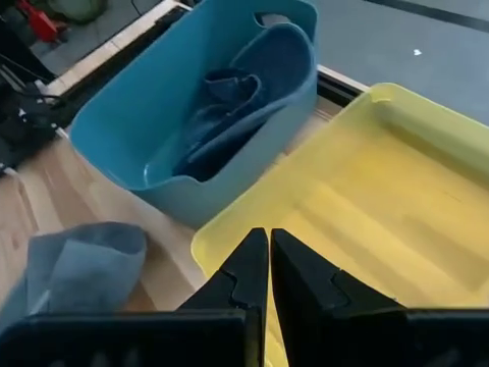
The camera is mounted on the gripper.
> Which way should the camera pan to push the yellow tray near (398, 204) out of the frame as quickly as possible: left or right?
left
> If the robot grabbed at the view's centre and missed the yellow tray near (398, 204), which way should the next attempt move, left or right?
right
